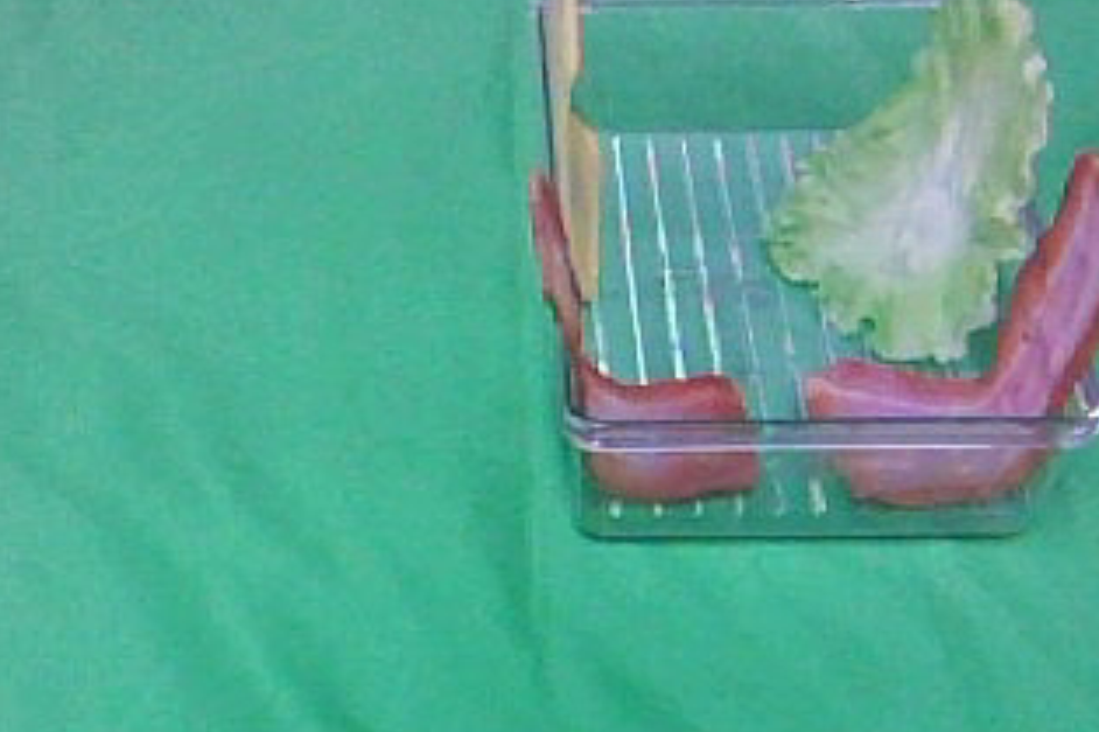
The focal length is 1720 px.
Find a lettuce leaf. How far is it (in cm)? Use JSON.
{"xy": [922, 183], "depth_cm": 51.8}
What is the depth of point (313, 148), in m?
0.56
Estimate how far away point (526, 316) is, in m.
0.52
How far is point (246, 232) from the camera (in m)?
0.54
